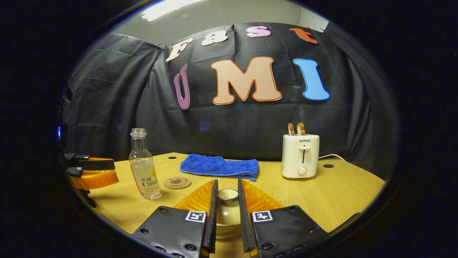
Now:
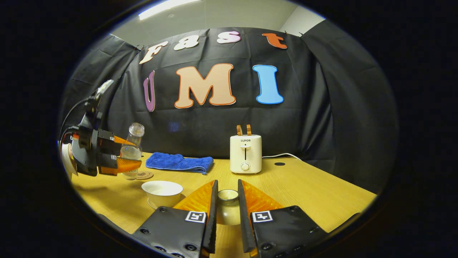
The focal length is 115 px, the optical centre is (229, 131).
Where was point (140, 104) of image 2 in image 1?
[171, 102]
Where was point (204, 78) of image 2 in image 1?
[243, 71]
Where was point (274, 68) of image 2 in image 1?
[315, 63]
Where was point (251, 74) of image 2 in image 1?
[293, 68]
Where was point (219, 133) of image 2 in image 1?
[264, 132]
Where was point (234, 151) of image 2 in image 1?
[290, 152]
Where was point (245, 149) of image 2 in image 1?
[304, 150]
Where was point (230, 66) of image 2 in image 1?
[270, 59]
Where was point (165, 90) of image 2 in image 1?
[199, 86]
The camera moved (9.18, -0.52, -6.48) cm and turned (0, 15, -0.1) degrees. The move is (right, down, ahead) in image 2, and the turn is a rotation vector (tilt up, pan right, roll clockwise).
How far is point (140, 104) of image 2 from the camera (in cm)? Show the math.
In image 1: (171, 102)
Lens distortion: too large to triangulate
Depth by eye: about 67.6 cm
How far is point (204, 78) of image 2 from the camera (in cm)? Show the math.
In image 1: (243, 71)
Lens distortion: too large to triangulate
Depth by eye: about 65.5 cm
